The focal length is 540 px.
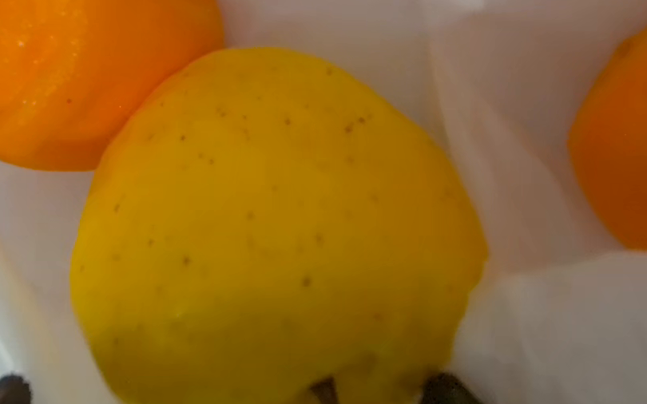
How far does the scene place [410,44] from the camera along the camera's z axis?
13.4 centimetres

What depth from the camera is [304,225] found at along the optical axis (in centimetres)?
8.3

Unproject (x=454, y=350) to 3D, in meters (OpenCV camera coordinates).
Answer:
(0.020, 0.022, 0.101)

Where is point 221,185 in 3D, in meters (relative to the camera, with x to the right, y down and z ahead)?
(-0.016, -0.003, 0.082)

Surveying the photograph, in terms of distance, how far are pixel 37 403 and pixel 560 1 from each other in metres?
0.188

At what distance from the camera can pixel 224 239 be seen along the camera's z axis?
0.082m

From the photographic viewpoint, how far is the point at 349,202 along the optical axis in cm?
8.5

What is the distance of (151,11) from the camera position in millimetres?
96

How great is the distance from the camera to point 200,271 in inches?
3.23

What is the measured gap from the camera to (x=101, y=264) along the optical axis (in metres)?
0.087

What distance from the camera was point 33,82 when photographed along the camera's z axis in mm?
91

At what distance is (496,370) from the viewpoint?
10.4 cm

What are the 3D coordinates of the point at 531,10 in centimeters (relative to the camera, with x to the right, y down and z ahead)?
(4.6, -4.2, 12.8)
